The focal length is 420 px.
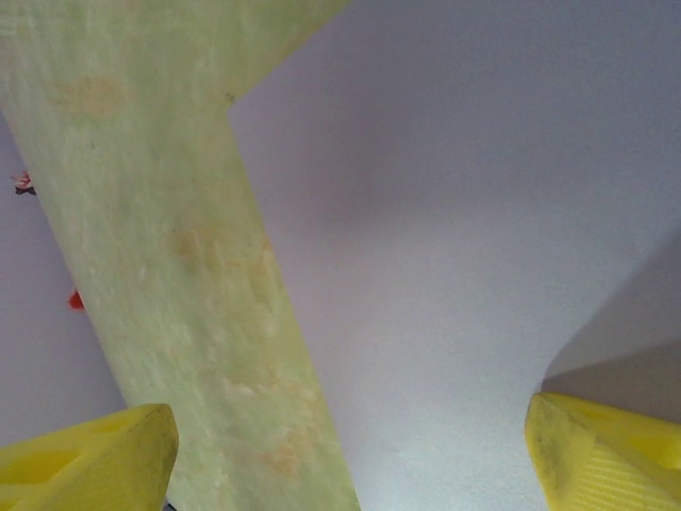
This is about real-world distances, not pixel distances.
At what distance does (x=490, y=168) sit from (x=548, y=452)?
2.35 inches

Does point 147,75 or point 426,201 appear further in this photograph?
point 147,75

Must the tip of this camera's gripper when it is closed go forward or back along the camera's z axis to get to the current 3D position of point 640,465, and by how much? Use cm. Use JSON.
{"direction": "back", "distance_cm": 3.2}

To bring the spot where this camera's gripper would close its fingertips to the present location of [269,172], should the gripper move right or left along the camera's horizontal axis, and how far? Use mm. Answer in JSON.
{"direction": "left", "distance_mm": 26}

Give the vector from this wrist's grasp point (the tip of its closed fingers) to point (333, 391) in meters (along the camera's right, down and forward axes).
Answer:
(-0.005, 0.013, 0.059)

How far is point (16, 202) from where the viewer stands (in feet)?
1.812

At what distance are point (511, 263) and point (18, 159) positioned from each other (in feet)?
2.269

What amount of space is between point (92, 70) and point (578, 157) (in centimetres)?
25.5

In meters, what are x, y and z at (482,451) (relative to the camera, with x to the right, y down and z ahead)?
(0.037, 0.052, 0.109)

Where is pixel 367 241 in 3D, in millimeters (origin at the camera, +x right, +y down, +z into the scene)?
(7, -4, 115)

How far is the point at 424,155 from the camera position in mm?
93

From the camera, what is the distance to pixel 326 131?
0.369ft

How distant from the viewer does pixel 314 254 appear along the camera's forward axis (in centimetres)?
13.4

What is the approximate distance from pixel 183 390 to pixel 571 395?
0.279 meters

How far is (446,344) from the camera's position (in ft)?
0.347

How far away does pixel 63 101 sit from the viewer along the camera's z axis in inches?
11.36

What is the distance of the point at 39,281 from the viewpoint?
549 mm

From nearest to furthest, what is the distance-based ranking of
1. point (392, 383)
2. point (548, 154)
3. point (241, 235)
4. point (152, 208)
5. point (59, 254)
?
point (548, 154) < point (392, 383) < point (241, 235) < point (152, 208) < point (59, 254)

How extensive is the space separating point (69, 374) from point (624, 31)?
0.661 m

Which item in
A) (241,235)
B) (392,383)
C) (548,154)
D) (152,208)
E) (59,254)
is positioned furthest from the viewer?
(59,254)

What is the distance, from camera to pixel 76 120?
28.2 centimetres

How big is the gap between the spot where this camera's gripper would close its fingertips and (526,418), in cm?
4.0

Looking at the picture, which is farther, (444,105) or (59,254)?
(59,254)

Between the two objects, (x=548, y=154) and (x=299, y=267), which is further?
(x=299, y=267)

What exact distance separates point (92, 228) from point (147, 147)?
0.605 feet

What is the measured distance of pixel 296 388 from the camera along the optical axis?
173 mm

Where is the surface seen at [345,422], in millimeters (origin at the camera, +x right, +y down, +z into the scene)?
(1, 62, 153)
